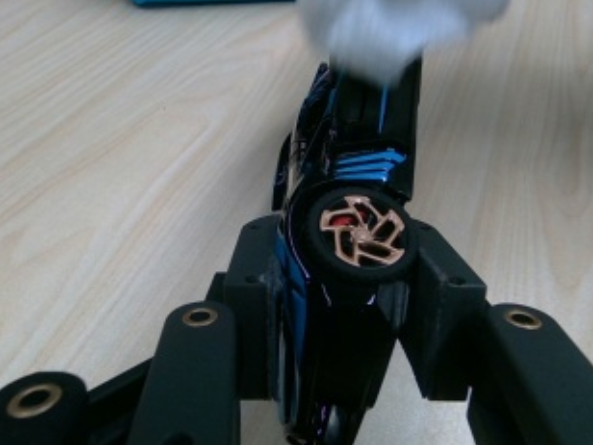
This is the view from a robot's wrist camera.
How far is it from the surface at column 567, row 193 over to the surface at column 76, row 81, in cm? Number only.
23.8
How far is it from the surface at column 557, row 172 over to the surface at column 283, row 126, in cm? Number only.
12.6
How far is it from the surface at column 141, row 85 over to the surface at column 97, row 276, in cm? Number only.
11.0
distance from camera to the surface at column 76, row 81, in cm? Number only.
20.9
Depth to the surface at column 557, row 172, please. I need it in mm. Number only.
187
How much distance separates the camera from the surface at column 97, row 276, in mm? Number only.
144
